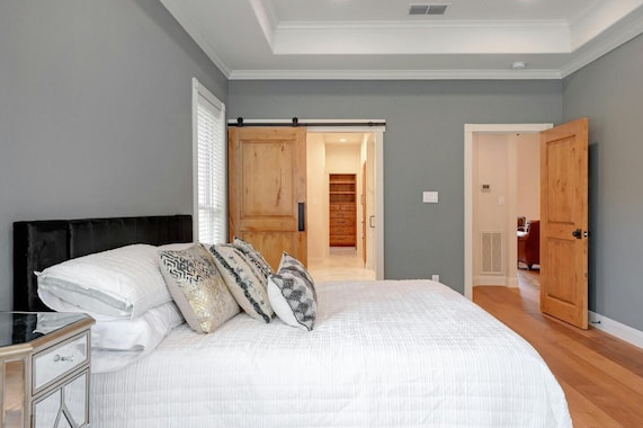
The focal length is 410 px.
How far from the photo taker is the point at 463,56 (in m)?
4.04

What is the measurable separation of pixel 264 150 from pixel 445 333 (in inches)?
129

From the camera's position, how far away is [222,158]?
4360 millimetres

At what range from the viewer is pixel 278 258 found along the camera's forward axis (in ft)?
14.8

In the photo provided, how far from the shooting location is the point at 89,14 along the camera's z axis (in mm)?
2014

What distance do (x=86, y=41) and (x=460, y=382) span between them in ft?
7.42

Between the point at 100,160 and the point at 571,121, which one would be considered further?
the point at 571,121

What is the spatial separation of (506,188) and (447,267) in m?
2.31

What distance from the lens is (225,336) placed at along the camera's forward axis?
1.70 m

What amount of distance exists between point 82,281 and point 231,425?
28.8 inches

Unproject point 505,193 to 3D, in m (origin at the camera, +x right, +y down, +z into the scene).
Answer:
(2.81, -0.32, 6.19)

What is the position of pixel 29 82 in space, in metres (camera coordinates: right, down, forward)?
(-1.15, -0.52, 1.61)

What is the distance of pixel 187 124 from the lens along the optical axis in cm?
330

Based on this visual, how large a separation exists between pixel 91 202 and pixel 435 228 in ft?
11.7

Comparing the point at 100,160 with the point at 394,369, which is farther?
the point at 100,160

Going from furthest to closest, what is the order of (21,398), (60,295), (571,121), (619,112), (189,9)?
(571,121) → (619,112) → (189,9) → (60,295) → (21,398)

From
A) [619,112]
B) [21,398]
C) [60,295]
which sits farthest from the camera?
[619,112]

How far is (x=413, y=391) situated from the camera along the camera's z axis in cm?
147

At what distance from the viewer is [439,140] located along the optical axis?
460 centimetres

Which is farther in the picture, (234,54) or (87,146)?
(234,54)

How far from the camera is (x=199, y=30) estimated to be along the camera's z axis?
3.45m

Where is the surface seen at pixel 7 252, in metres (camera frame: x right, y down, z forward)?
(-1.15, 0.14, 1.51)

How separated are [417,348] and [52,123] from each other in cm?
177
